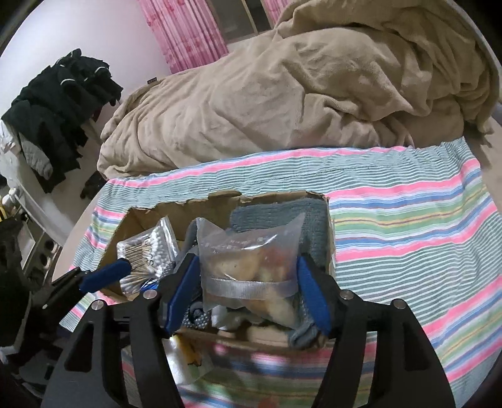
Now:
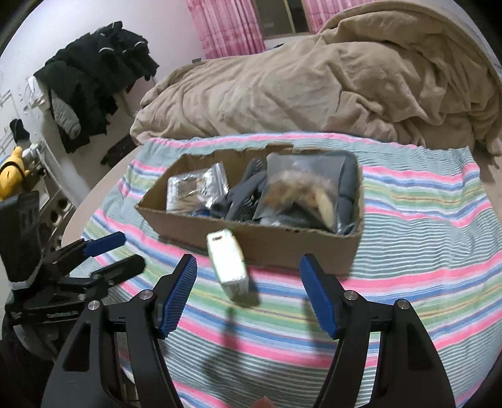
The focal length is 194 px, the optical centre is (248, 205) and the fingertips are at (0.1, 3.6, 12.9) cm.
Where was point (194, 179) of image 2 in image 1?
[140, 243]
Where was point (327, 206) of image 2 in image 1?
[281, 306]
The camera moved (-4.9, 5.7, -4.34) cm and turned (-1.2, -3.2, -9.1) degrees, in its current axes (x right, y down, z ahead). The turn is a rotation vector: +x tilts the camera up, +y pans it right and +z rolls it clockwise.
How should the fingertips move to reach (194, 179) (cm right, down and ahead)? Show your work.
Same point in image 1: (140, 243)
Lens distortion: too large to triangulate
Estimated depth ≈ 25.2 cm
Right of the camera ≈ -7.3 cm
Down from the camera ≈ -3.6 cm
From the fingertips = (right, down, depth) - fingertips = (-7.3, -3.6, 25.2) - (0.1, 3.6, 12.9) = (-7.4, -7.2, 12.3) cm
Would closing now pinch that exact spot? no
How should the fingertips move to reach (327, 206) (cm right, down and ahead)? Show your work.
Same point in image 1: (281, 306)
Lens distortion: too large to triangulate
Estimated depth ≈ 14.9 cm
Right of the camera ≈ 6.4 cm
Down from the camera ≈ 0.0 cm
From the fingertips = (right, down, depth) - fingertips = (6.4, 0.0, 14.9) - (0.1, 3.6, 12.9) = (6.3, -3.6, 2.0) cm
Would closing now pinch that exact spot? no
